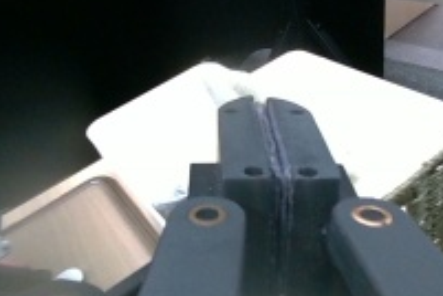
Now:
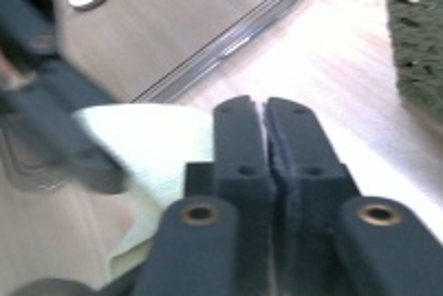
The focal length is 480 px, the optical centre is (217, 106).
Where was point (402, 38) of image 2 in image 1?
out of view
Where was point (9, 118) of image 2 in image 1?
out of view
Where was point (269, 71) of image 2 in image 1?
out of view
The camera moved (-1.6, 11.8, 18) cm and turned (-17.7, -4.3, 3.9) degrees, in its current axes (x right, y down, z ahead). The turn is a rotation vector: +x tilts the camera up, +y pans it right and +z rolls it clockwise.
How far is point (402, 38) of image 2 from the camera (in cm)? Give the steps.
Same point in image 1: out of view, so can't triangulate
Estimated depth ≈ 17.5 cm
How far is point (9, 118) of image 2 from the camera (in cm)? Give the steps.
Same point in image 1: out of view, so can't triangulate
Estimated depth ≈ 13.7 cm
